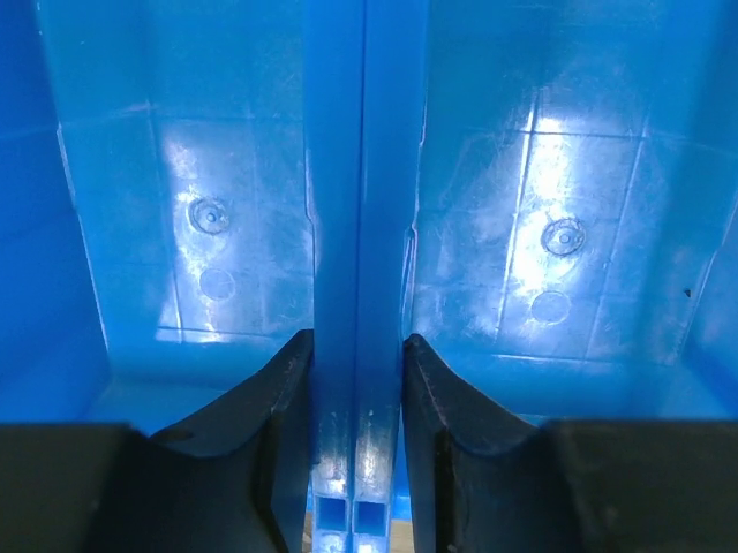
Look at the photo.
Taking depth into account, what's the distance between the point at (702, 240) and the point at (204, 43), in centimetres? Reply in plain English.
Answer: ~21.3 centimeters
At what distance from the camera does the point at (265, 75) appear, in centimetres? Reply in plain English.
Answer: Maybe 19.2 centimeters.
Which is the more faraway one, the point at (311, 375) or the point at (449, 105)? Reply in plain English.
Answer: The point at (449, 105) lies farther out.
Distance of the point at (702, 240) from the lens, in centimetres? Reply in plain English.
Answer: Roughly 20.4 centimeters from the viewpoint.
I'm trying to figure out if the point at (218, 328) or the point at (445, 61) is closer to the camera. Which? Reply in plain English.
Answer: Going with the point at (445, 61).
i need the depth for the point at (204, 43)
Answer in centimetres. Reply in plain English.
Answer: The point at (204, 43) sits about 19.0 centimeters away.
